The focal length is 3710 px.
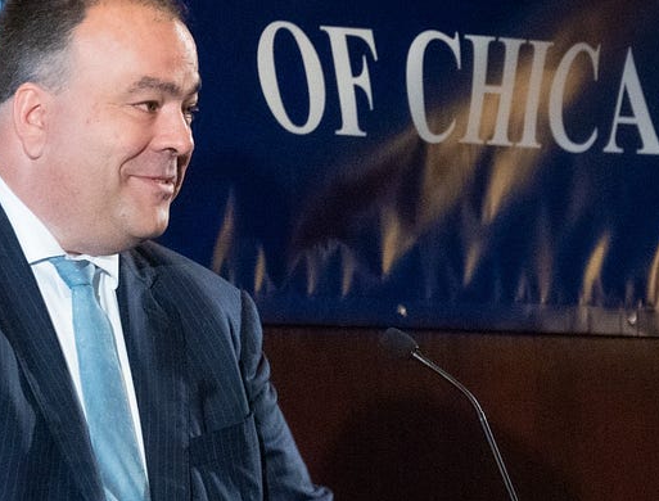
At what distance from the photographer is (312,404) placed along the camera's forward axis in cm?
786

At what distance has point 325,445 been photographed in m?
7.90

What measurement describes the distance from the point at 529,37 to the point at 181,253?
1.13 metres

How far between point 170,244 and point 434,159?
80 centimetres

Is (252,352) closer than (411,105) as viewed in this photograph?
Yes

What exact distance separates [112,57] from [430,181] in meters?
2.73

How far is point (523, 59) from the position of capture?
8175 mm

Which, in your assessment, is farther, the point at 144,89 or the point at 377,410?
the point at 377,410

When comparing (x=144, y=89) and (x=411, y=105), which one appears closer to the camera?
(x=144, y=89)

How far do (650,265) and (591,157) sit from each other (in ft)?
0.94

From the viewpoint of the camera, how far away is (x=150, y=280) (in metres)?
5.49

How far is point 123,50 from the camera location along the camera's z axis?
5.25 m

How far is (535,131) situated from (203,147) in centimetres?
100

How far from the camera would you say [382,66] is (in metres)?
7.89

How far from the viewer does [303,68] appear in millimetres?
7698

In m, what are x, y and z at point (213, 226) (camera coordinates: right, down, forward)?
(-0.23, -0.05, 7.47)

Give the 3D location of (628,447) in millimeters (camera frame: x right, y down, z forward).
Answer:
(689, 454, 8540)

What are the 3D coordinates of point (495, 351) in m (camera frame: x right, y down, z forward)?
(0.37, 0.22, 8.26)

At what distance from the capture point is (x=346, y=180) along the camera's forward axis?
775 centimetres

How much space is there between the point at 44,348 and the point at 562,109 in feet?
11.7

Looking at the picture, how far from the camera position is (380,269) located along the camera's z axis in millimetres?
7791
